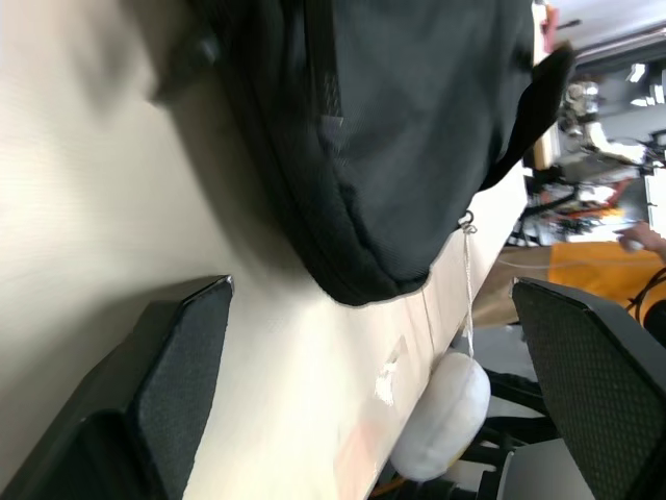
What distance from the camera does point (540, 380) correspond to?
3.61 inches

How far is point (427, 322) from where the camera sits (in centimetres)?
28.3

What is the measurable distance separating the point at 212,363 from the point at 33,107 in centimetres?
5.8

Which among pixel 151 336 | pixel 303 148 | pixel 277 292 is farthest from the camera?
pixel 277 292

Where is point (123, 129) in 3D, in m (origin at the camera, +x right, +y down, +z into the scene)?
(-0.044, -0.025, 0.086)

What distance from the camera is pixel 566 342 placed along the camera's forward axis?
0.260 ft

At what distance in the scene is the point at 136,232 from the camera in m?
0.089

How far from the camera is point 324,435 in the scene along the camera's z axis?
15.1cm

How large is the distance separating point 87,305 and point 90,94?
0.136 feet

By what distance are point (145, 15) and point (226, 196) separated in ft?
0.144

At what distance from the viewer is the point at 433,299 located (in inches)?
11.54

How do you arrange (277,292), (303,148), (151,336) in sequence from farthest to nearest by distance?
(277,292) → (303,148) → (151,336)

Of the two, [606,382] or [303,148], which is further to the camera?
[303,148]

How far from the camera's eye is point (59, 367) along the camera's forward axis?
76 mm

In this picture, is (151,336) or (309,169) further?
(309,169)

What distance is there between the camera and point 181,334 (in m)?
0.070

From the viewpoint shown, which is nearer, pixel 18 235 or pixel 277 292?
pixel 18 235

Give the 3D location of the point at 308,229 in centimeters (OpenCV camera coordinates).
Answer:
(-0.6, -0.5, 10.3)

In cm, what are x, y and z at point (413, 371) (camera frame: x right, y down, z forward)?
(5.0, 7.6, 25.5)

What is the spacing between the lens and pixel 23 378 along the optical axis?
71mm

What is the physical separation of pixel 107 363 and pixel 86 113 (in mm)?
49

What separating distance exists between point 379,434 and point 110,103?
7.11 inches

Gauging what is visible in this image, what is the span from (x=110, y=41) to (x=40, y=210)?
3.7 cm
